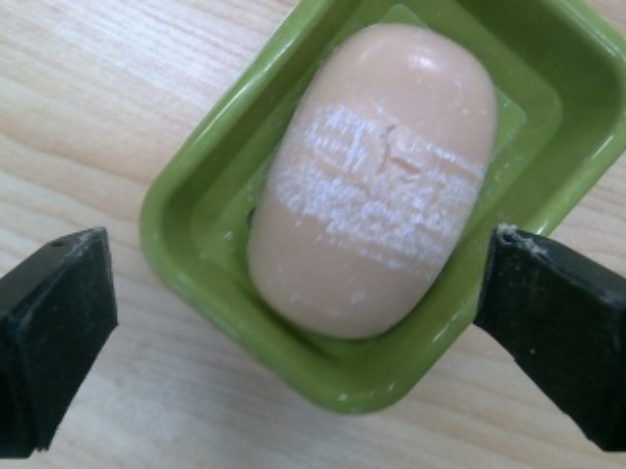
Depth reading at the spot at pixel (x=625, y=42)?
I'd say 4.6 in.
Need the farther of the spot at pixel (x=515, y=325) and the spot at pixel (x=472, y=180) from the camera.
The spot at pixel (x=472, y=180) is farther.
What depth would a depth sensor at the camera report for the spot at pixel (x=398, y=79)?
It's 4.5 in away.
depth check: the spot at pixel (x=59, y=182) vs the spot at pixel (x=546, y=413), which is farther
The spot at pixel (x=546, y=413) is further.
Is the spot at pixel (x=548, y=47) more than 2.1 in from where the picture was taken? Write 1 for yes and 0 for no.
1
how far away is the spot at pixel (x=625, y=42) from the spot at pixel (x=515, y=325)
Close to 3.3 in.
